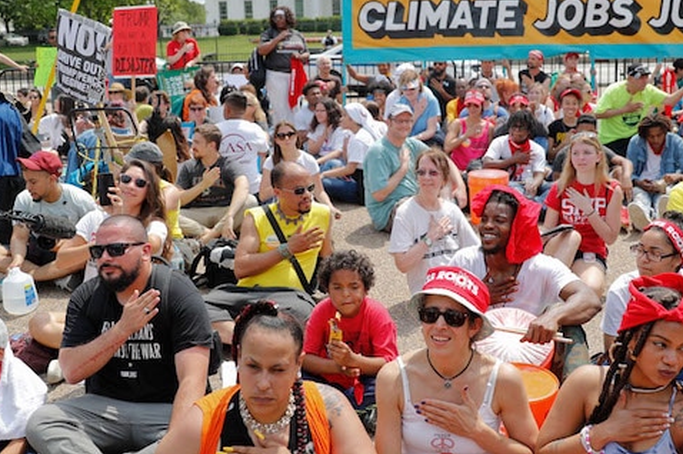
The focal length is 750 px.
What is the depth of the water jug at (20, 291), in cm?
583.6
